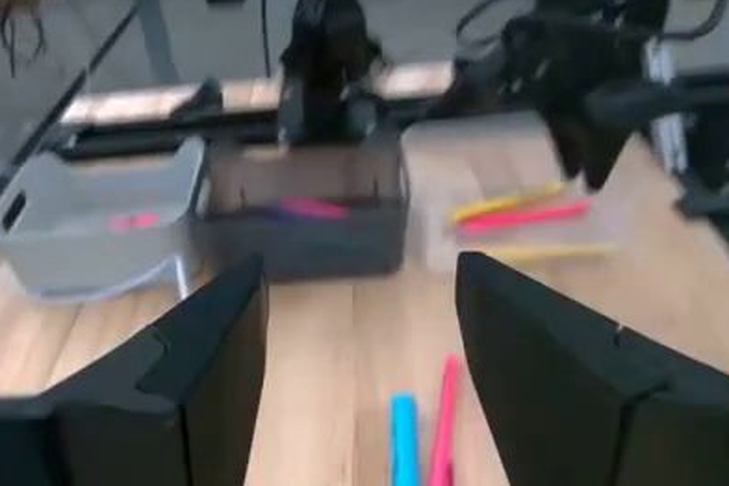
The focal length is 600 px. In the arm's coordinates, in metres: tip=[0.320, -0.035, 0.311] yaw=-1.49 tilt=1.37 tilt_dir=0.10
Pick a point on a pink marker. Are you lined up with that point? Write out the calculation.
Pink marker: pixel (438, 470)
Going straight down, the gripper lands: below the picture
Offset right in the picture ≈ 0.044 m
Offset up in the picture ≈ 0.152 m
Picture right, in the arm's axes = (cos(yaw), sin(yaw)) = (cos(-1.49), sin(-1.49)) = (0.081, -0.997)
Picture up, in the arm's axes = (-sin(yaw), cos(yaw)) = (0.997, 0.081)
Move = offset right · picture right + offset up · picture up = 0.044 · (0.081, -0.997) + 0.152 · (0.997, 0.081) = (0.155, -0.032) m
Goal = tip + move = (0.320, -0.035) + (0.155, -0.032) = (0.475, -0.067) m
Length of the move = √(0.155² + (-0.032)²) = 0.158 m
Lined up (within 0.02 m)? 0.158 ≥ 0.02, so no
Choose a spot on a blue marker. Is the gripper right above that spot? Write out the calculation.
Blue marker: pixel (405, 433)
Going straight down, the gripper lands: below the picture
Offset right in the picture ≈ 0.025 m
Offset up in the picture ≈ 0.174 m
Picture right, in the arm's axes = (cos(yaw), sin(yaw)) = (cos(-1.49), sin(-1.49)) = (0.081, -0.997)
Picture up, in the arm's axes = (-sin(yaw), cos(yaw)) = (0.997, 0.081)
Move = offset right · picture right + offset up · picture up = 0.025 · (0.081, -0.997) + 0.174 · (0.997, 0.081) = (0.176, -0.011) m
Goal = tip + move = (0.320, -0.035) + (0.176, -0.011) = (0.496, -0.046) m
Length of the move = √(0.176² + (-0.011)²) = 0.176 m
Lined up (within 0.02 m)? 0.176 ≥ 0.02, so no
